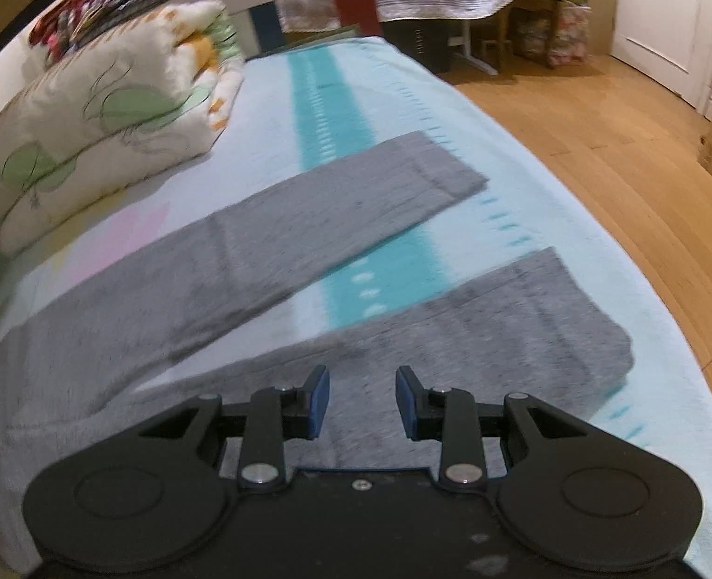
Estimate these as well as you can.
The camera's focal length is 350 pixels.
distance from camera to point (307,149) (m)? Looks like 0.48 metres.
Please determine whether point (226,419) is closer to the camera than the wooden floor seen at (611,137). yes
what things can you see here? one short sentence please there's a pair of grey pants on a bed with a light blue sheet, some folded bedding, a wooden floor, a white door and a black gripper in front.
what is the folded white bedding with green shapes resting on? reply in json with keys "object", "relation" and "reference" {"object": "folded white bedding", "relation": "on", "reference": "bed"}
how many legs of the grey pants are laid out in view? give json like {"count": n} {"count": 2}
